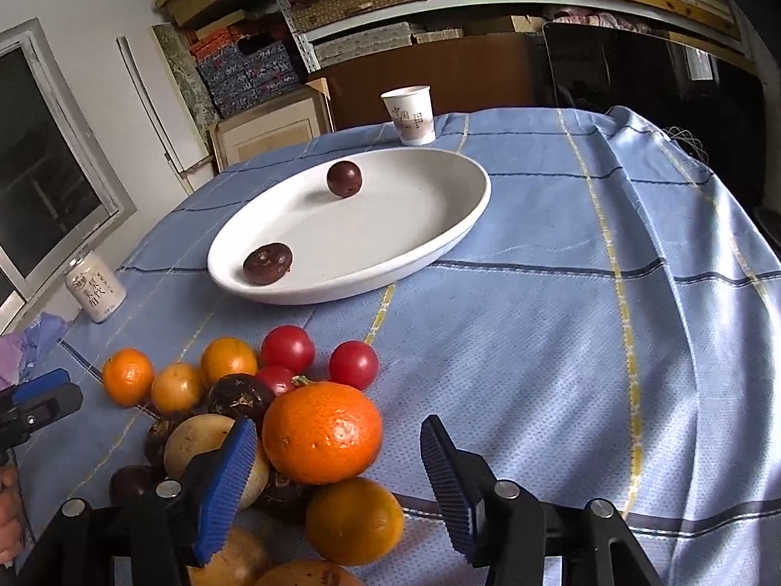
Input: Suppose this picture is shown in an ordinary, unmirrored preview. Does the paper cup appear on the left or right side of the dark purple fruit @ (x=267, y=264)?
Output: Right.
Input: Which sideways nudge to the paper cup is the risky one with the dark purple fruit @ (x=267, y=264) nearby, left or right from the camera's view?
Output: Left.
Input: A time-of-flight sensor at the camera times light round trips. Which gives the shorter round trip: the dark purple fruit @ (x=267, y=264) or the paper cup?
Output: The dark purple fruit.
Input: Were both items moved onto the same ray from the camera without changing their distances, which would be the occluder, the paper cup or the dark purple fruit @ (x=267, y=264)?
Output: The dark purple fruit.
